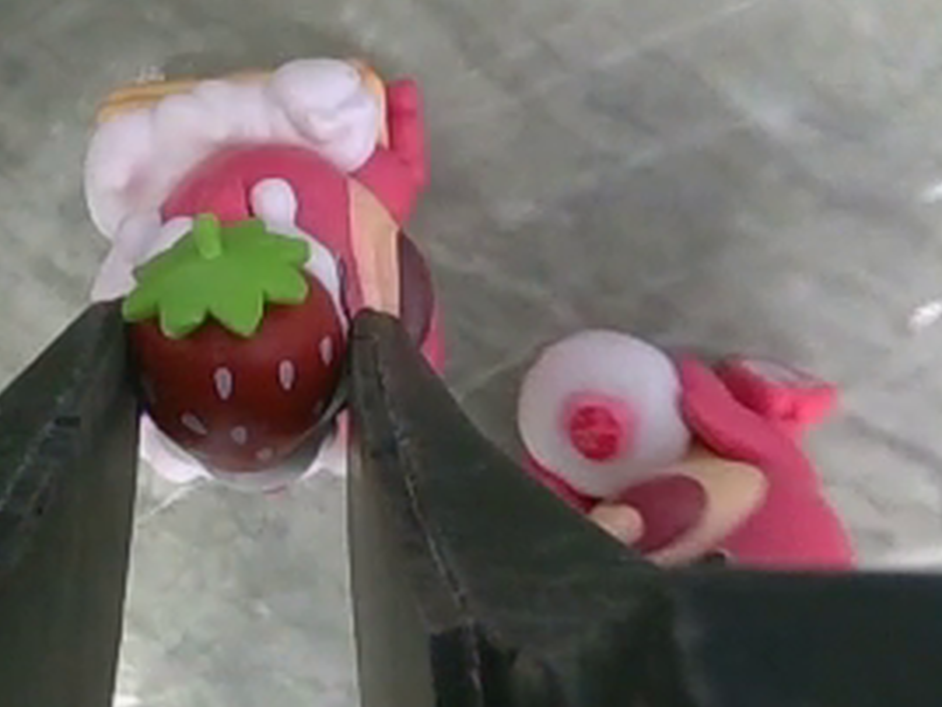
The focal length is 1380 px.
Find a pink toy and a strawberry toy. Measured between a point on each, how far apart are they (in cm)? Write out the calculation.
Pink toy: at (677, 449), depth ~ 17.7 cm
Strawberry toy: at (236, 327), depth ~ 13.0 cm
Gap across the image ~ 5.9 cm
Depth gap = 17.7 - 13.0 = 4.7 cm
Total distance = sqrt(gap across the image**2 + depth gap**2) = sqrt(5.9**2 + 4.7**2) = 7.5 cm
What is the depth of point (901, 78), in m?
0.19
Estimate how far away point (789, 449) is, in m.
0.18
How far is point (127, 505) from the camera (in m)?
0.13
